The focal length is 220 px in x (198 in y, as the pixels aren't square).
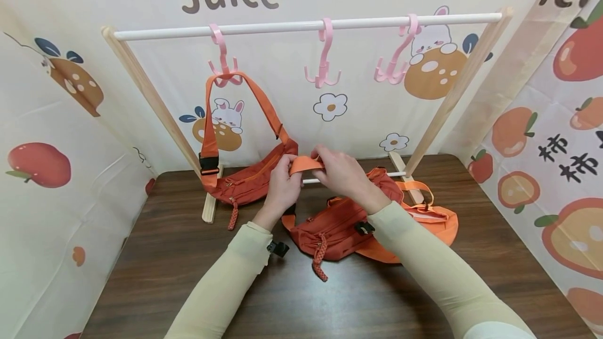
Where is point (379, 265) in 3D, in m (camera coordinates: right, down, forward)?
(0.187, 0.255, 0.523)

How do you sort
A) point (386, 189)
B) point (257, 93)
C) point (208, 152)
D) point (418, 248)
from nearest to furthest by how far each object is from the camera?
point (418, 248)
point (257, 93)
point (208, 152)
point (386, 189)

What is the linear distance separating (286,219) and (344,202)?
0.16 meters

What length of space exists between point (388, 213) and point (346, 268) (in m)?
0.21

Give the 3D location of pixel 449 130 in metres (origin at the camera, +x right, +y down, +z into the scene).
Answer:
(0.447, -0.133, 0.660)

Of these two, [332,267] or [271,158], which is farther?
[271,158]

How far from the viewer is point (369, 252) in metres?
0.51

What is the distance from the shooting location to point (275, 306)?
1.486 ft

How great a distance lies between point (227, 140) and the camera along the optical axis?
23.83 inches

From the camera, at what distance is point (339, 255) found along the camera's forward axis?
498 millimetres

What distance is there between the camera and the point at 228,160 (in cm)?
70.4

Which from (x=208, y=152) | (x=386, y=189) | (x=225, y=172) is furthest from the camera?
(x=225, y=172)

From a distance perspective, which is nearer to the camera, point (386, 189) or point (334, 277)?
point (334, 277)

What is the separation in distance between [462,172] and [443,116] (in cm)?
31.8

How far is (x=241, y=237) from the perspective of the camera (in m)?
0.40

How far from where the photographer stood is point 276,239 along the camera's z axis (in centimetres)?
54.9

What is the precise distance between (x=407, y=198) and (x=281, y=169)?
1.342 feet

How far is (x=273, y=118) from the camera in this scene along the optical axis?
0.50m

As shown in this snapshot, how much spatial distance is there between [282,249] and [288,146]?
280 millimetres

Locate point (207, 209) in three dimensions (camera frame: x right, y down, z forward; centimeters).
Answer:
(-26.1, 12.1, 60.8)

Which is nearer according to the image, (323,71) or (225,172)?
(323,71)

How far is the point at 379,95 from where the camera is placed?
54.4 centimetres

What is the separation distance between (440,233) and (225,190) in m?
0.57
